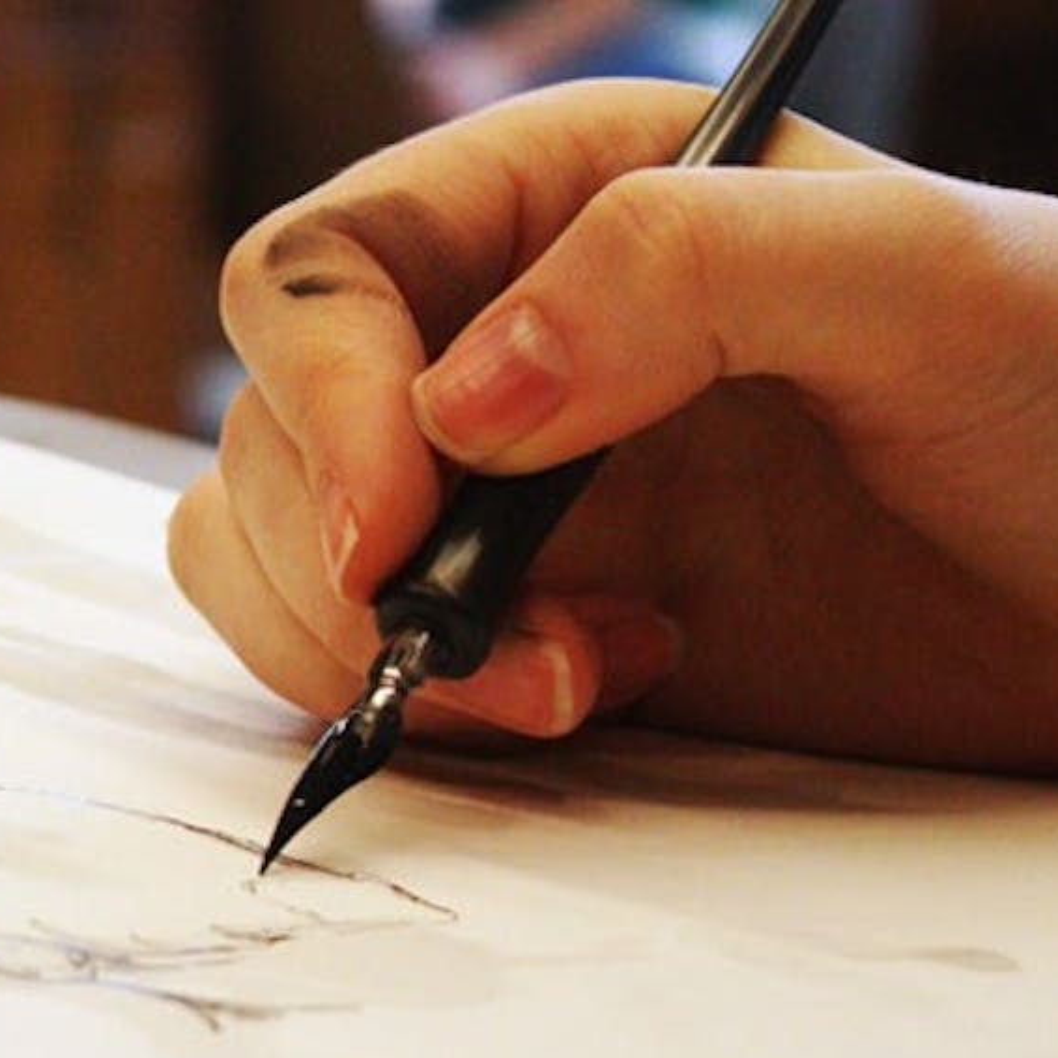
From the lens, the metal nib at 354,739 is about 37.1 cm away.
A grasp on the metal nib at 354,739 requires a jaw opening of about 0.6 cm.
